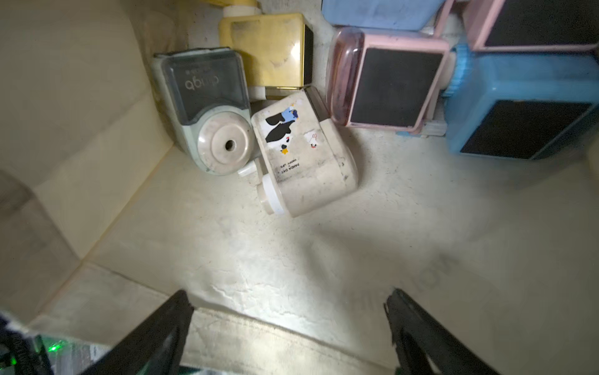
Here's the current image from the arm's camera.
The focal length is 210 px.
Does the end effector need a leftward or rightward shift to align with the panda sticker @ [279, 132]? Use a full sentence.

With the gripper as reference, the panda sticker @ [279, 132] sits to the left.

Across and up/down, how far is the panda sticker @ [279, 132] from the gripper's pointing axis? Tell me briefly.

It's 0.011 meters to the left and 0.051 meters up.

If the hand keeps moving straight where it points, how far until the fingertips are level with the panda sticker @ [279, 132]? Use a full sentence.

Ignoring sideways offset, the panda sticker @ [279, 132] is ahead of the fingertips along the gripper's axis by 0.091 meters.

